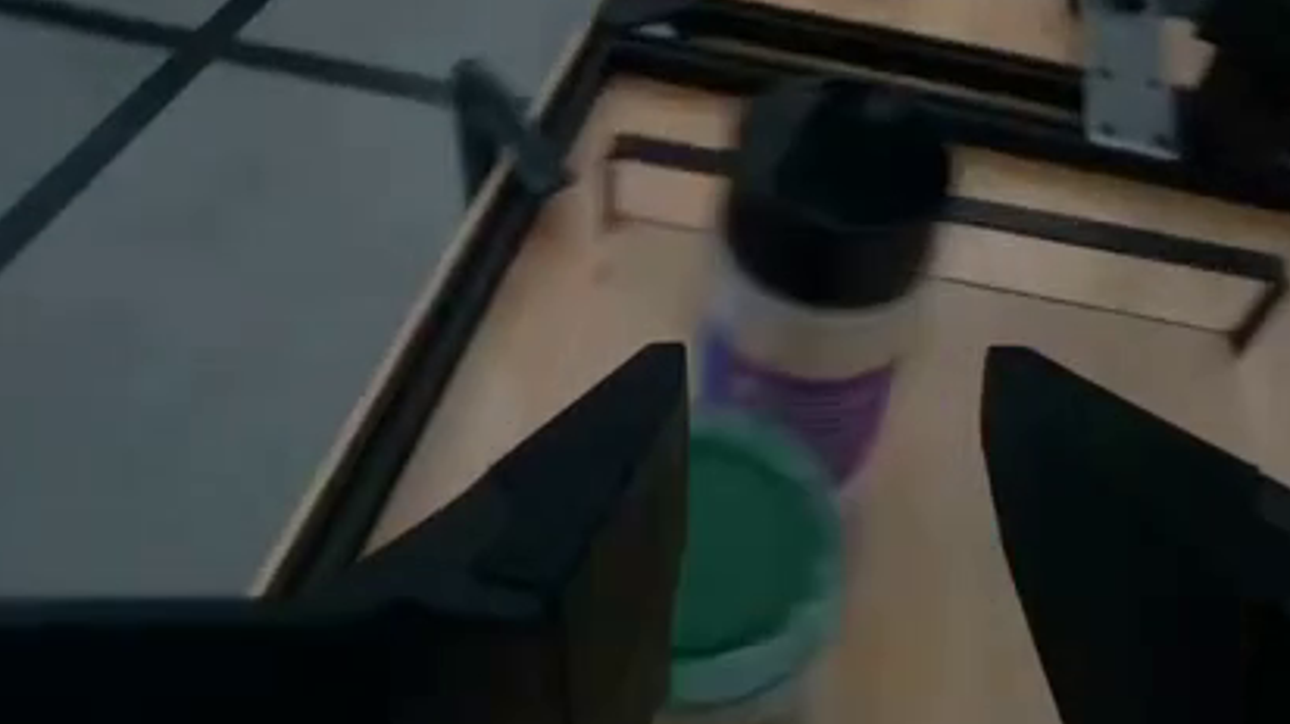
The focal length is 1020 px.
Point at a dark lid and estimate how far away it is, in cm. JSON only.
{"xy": [841, 160], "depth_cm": 19.0}
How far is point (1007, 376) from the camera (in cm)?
9.9
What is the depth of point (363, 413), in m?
0.417
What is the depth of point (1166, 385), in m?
0.297
